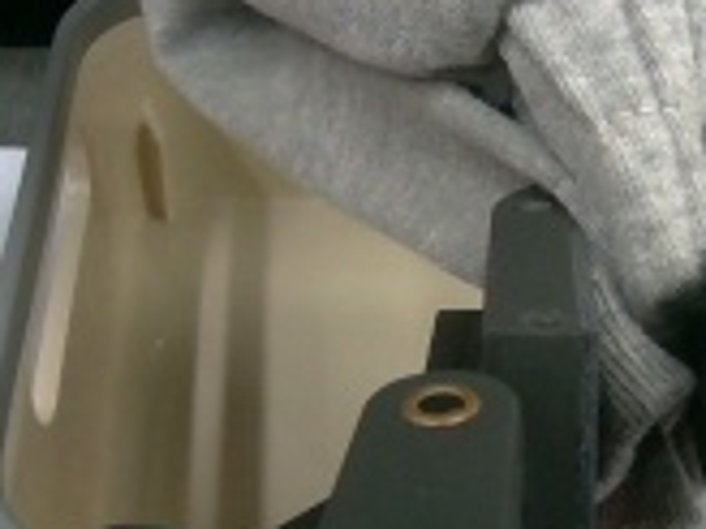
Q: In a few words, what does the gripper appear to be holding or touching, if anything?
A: Grey knitted fabric
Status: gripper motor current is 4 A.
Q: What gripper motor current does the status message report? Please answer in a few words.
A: 4 A
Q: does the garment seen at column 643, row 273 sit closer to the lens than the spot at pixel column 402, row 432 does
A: nope
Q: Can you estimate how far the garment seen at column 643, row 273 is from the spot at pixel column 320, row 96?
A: 57 mm
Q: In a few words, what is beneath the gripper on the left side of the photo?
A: A pale bin with a grey rim
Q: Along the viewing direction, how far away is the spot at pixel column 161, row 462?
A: 287 mm
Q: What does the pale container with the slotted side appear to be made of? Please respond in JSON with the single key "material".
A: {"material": "plastic"}
